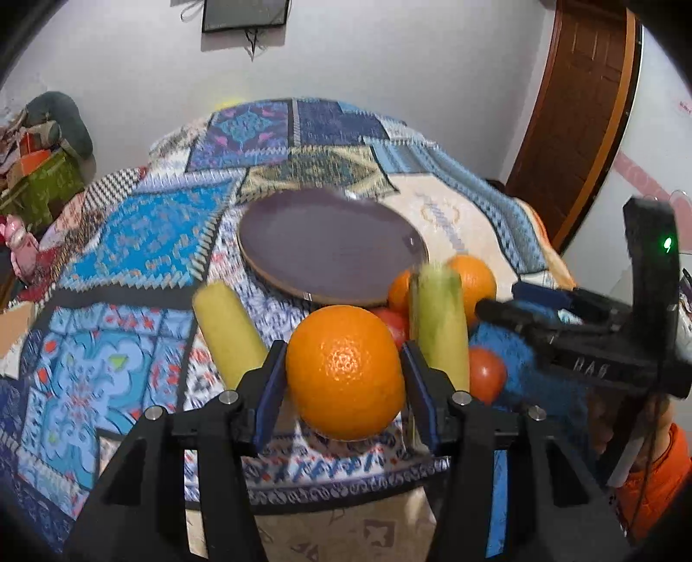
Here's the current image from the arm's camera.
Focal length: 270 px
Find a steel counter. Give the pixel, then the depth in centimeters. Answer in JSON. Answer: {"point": null, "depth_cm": null}
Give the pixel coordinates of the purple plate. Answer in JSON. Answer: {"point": [328, 250]}
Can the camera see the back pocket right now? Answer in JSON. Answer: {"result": false}
